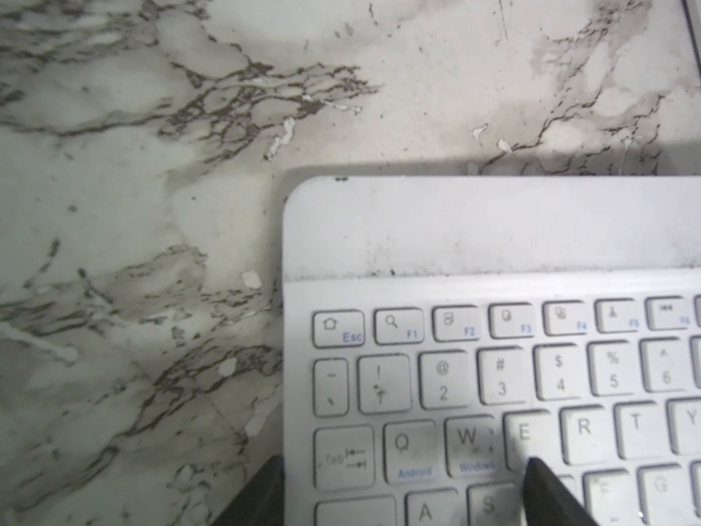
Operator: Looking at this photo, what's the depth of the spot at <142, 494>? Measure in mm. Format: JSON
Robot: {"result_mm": 84}
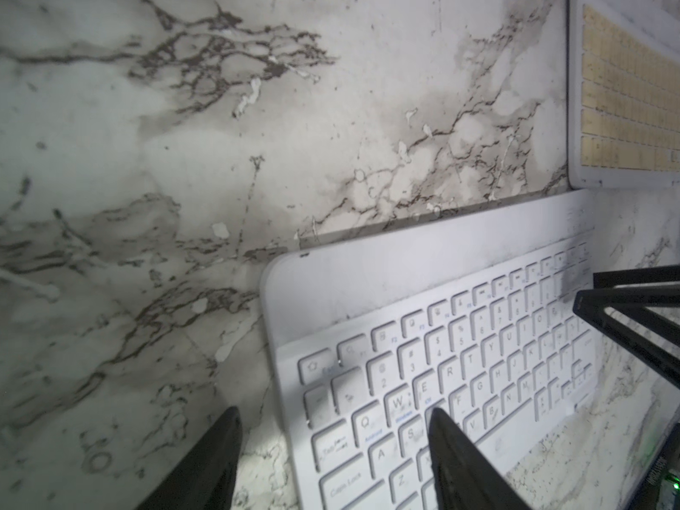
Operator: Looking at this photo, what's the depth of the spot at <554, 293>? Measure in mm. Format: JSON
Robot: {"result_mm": 197}
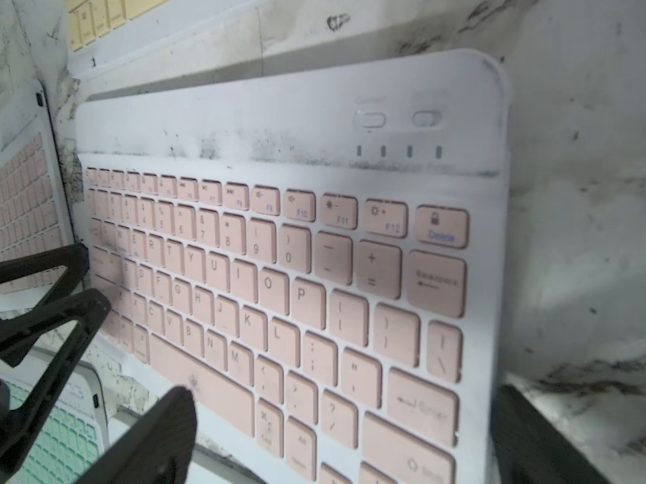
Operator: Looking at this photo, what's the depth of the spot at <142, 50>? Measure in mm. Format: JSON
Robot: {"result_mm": 181}
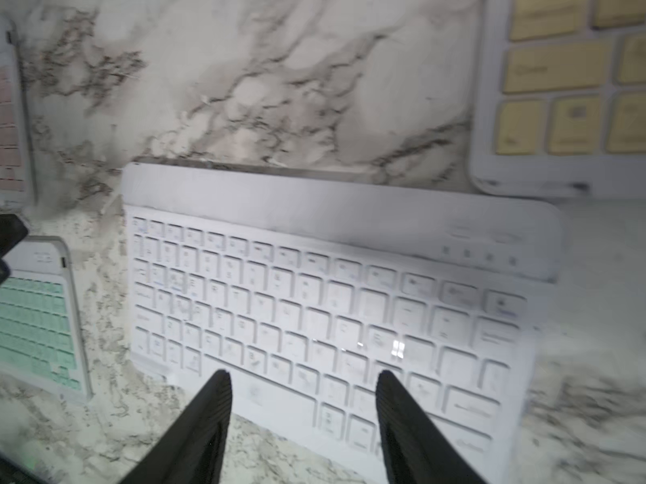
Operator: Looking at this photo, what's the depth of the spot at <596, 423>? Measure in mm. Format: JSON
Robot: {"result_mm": 120}
